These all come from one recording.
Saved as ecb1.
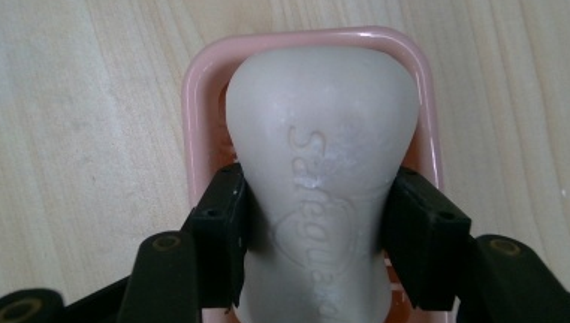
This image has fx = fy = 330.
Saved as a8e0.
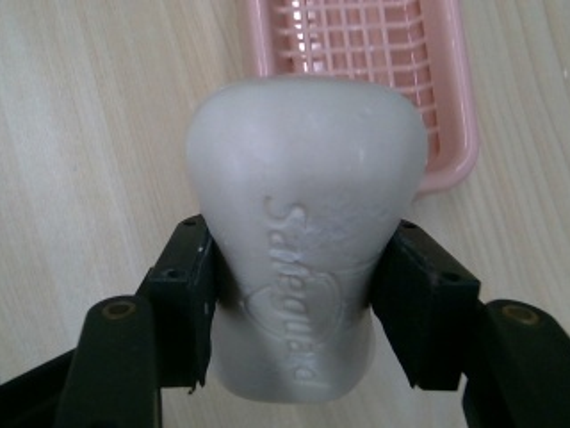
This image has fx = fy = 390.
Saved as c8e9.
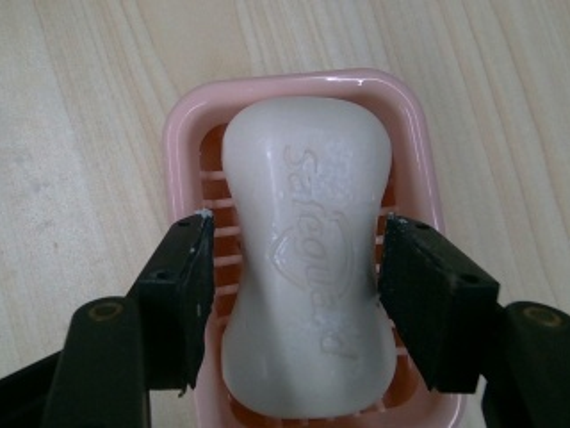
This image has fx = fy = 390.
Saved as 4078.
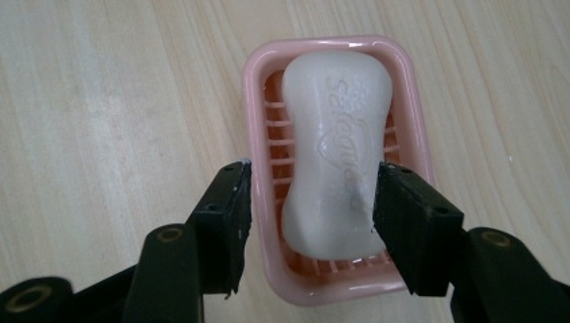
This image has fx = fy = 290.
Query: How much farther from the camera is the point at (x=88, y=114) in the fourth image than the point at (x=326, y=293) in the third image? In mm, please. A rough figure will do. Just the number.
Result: 55
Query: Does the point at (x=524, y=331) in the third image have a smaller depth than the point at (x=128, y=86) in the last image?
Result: yes
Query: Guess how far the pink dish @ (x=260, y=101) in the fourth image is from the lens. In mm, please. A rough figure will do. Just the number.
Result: 133
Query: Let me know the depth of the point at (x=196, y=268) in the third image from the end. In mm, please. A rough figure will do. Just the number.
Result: 74
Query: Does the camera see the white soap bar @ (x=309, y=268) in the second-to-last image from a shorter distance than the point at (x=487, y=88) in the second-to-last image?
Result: yes
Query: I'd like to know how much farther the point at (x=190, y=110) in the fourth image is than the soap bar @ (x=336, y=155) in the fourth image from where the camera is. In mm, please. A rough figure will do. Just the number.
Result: 42
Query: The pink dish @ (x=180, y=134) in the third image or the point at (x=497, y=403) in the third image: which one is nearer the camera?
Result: point at (x=497, y=403) in the third image
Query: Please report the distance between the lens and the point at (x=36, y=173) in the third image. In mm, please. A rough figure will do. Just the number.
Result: 139
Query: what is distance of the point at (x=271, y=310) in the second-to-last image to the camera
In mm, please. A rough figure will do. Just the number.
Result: 105
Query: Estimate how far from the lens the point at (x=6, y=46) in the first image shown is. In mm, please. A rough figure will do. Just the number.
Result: 133
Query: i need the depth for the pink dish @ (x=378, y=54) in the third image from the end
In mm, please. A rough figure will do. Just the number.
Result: 170
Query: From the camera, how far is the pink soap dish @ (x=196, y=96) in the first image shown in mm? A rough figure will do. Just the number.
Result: 104
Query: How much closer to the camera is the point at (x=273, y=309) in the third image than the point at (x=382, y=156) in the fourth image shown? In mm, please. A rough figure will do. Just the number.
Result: 22
